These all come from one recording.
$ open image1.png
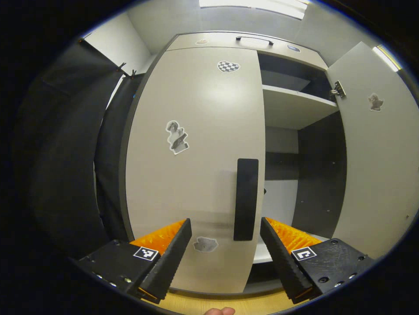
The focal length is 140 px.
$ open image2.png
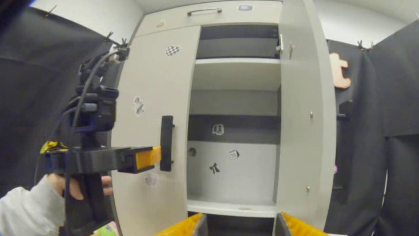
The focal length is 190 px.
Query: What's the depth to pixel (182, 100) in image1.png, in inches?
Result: 9.6
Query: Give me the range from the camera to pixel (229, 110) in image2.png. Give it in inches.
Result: 29.2
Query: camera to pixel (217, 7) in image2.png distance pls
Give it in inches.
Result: 20.9
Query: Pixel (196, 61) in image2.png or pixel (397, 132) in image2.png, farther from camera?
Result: pixel (397, 132) in image2.png
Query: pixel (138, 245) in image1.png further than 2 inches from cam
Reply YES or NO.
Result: YES
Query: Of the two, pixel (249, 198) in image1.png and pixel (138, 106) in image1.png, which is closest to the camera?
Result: pixel (249, 198) in image1.png
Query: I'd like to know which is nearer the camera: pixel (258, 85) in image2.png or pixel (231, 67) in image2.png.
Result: pixel (231, 67) in image2.png
